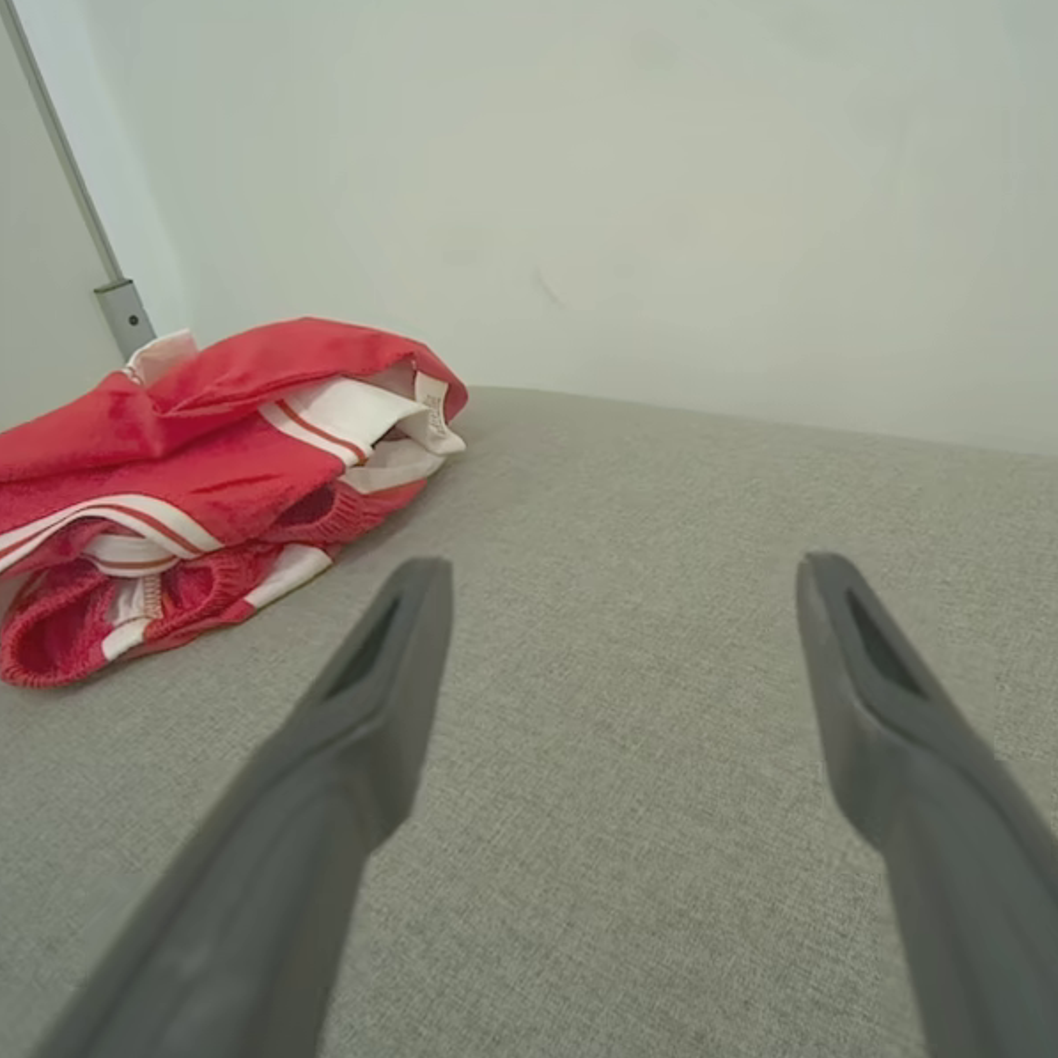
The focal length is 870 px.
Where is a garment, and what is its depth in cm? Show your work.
Pixel: (123, 523)
Edge pixels: (106, 377), (226, 622)
Size in the image = √((226 − 106)² + (622 − 377)²) = 273 px
Real size ≈ 11.4 cm
Depth = focal length × real size ÷ size in the image = 870 × 11.4 ÷ 273 = 36.3 cm
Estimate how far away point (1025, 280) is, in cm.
50.2
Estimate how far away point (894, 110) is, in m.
0.50
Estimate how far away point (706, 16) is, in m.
0.54
